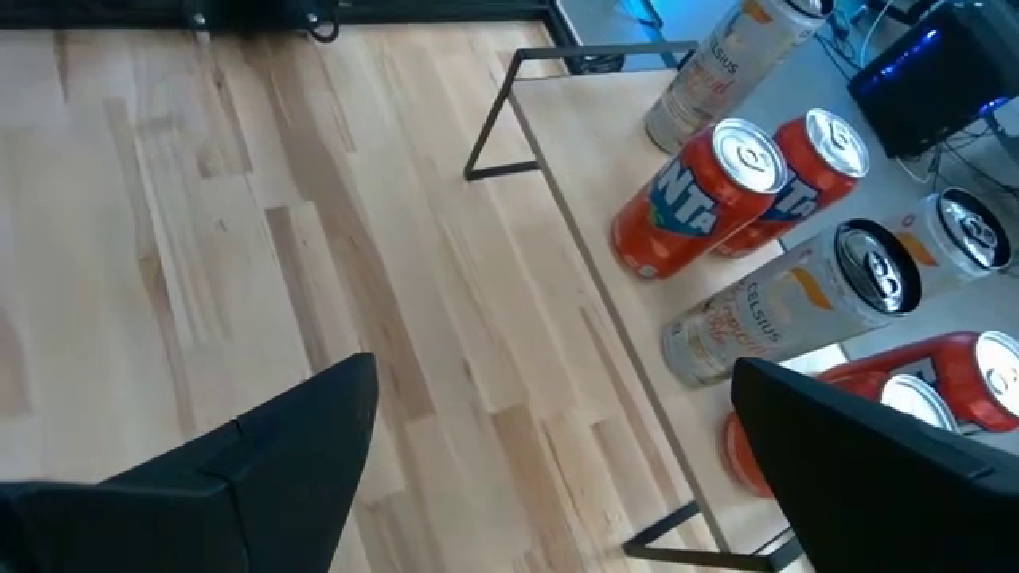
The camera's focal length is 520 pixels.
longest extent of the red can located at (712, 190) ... 13 cm
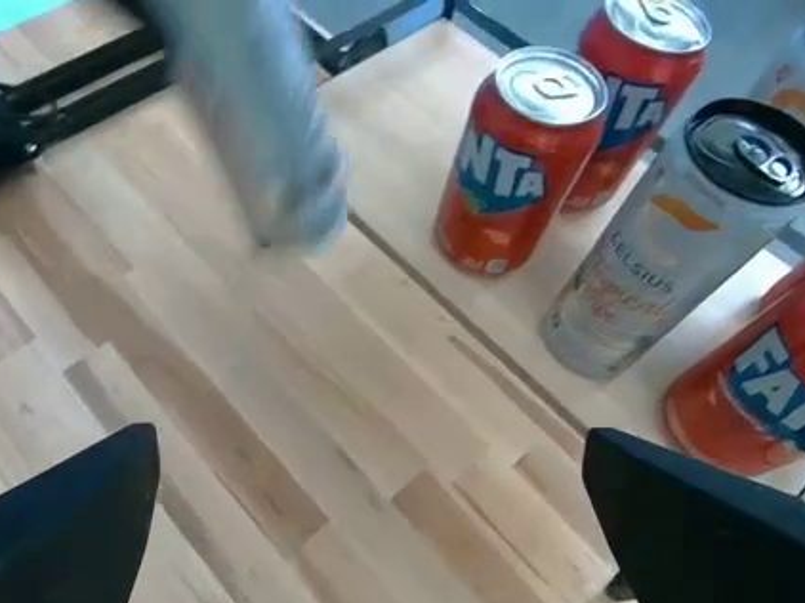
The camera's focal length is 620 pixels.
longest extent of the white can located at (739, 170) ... 16 cm
